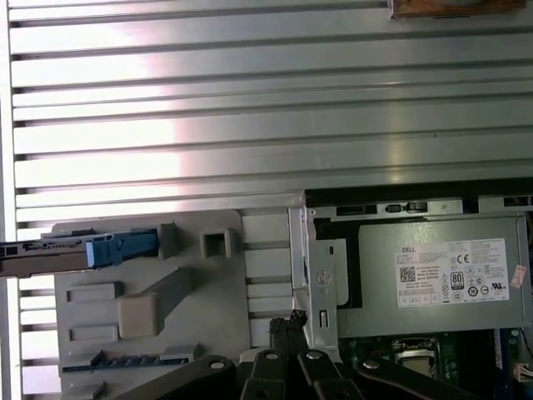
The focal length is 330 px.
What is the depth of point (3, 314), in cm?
37.9
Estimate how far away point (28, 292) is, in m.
0.380
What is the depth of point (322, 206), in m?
0.215
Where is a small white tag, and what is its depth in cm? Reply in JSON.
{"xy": [520, 270], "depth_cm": 22.4}
